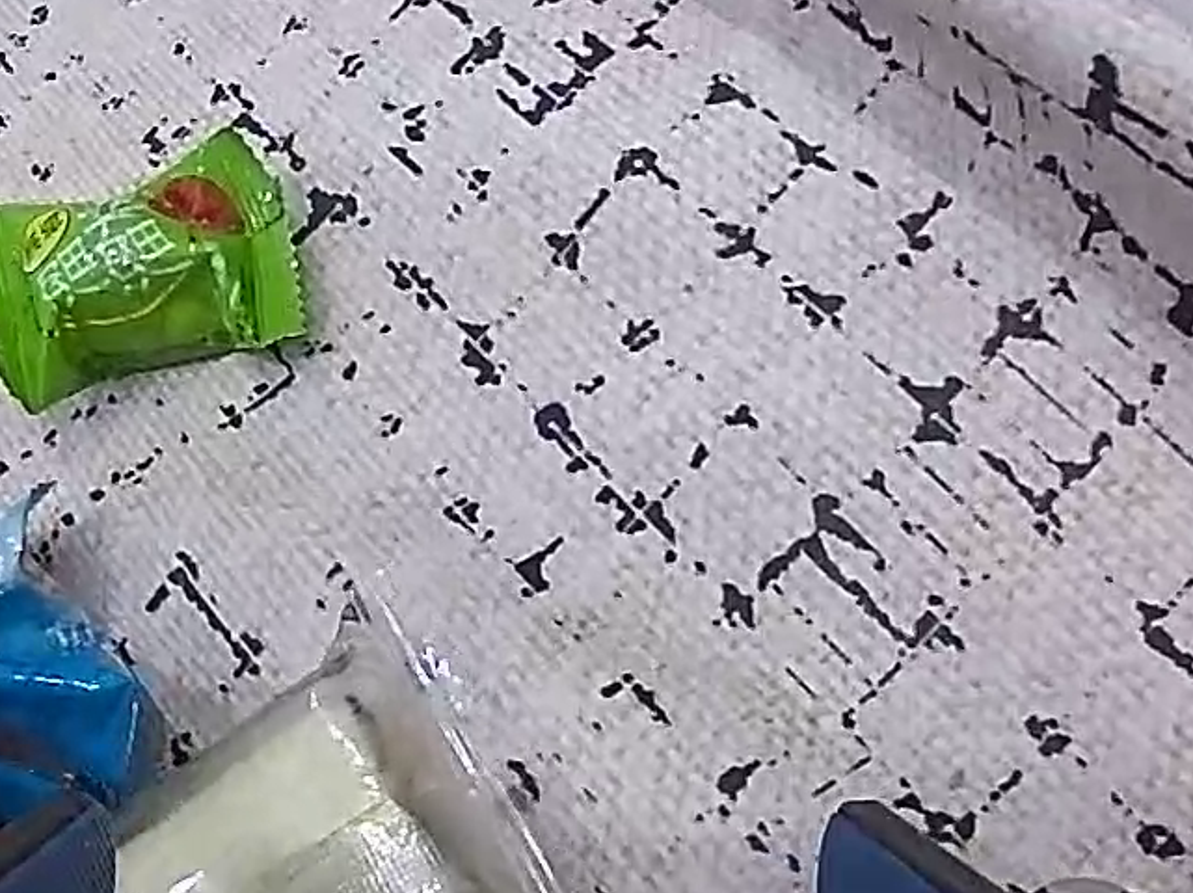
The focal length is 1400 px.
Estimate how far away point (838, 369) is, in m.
0.193
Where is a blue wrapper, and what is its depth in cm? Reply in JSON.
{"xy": [43, 713], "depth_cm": 19.3}
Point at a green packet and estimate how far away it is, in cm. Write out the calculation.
Pixel: (177, 266)
Endpoints: (112, 197), (160, 366)
Apparent span = √((160 − 112)² + (366 − 197)²) = 176 px
Real span ≈ 3.0 cm
Depth = focal length × real span / apparent span = 1400 × 3.0 / 176 = 23.9 cm
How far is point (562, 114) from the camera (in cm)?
22.8
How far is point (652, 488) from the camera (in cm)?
20.0
